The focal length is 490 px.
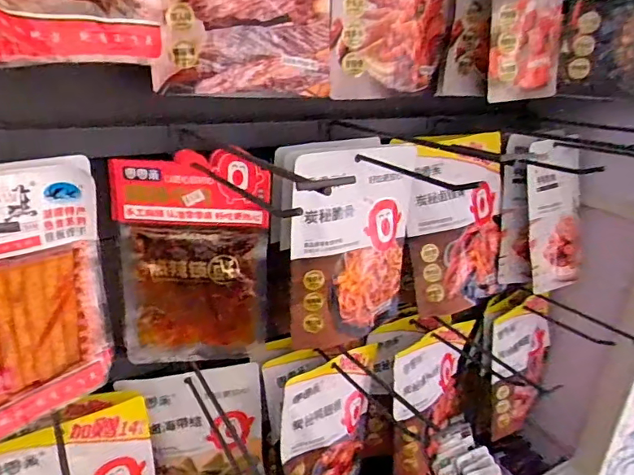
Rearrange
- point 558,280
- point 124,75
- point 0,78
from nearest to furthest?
point 0,78 → point 124,75 → point 558,280

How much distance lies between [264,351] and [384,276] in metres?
0.183

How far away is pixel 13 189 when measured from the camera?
409mm

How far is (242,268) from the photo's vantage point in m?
0.549

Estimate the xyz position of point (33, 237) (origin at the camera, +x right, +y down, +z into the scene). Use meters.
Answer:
(-0.251, 0.000, 0.432)

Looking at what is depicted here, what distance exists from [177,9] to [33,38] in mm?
149

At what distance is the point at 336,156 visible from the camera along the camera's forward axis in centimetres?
55.5

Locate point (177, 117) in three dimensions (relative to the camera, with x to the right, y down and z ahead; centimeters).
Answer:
(-14.6, -12.6, 51.1)

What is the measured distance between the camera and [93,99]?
467 mm

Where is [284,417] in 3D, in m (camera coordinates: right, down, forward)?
(-0.040, 0.225, 0.608)

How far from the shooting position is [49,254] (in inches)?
17.69

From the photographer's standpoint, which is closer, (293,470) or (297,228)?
(297,228)

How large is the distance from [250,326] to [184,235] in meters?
0.135

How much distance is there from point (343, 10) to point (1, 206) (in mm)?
364

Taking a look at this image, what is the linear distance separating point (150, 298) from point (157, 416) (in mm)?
164

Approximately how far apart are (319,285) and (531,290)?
389 millimetres

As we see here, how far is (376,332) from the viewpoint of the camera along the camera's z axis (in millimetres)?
791

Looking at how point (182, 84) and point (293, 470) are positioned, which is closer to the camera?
point (182, 84)

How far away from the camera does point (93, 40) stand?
335 millimetres

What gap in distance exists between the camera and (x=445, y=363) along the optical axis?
77.8 centimetres

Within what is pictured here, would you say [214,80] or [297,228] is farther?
[297,228]

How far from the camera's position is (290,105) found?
0.554 m

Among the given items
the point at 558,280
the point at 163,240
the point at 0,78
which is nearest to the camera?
the point at 0,78
